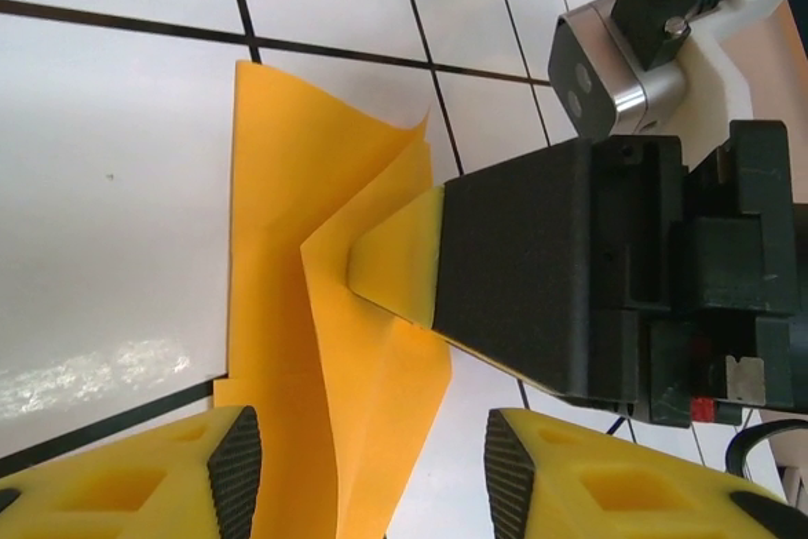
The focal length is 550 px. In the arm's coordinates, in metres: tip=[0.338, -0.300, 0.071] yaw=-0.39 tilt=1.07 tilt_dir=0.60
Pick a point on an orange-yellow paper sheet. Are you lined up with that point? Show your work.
Orange-yellow paper sheet: pixel (344, 382)
Spot straight below the gripper: (197, 434)
Gap right in the picture: about 0.041 m
Gap up in the picture: about 0.015 m
Picture right, in the arm's axes = (cos(yaw), sin(yaw)) = (cos(-0.39), sin(-0.39)) = (0.925, -0.380)
Picture up, in the arm's axes = (-sin(yaw), cos(yaw)) = (0.380, 0.925)
Move = gap right * picture right + gap up * picture up = 0.041 * (0.925, -0.380) + 0.015 * (0.380, 0.925) = (0.044, -0.002) m
New position = tip + move = (0.338, -0.300) + (0.044, -0.002) = (0.382, -0.302) m
Length of the move = sqrt(0.044^2 + (-0.002)^2) = 0.044 m
Lined up (within 0.02 m)? 0.044 >= 0.02, so no
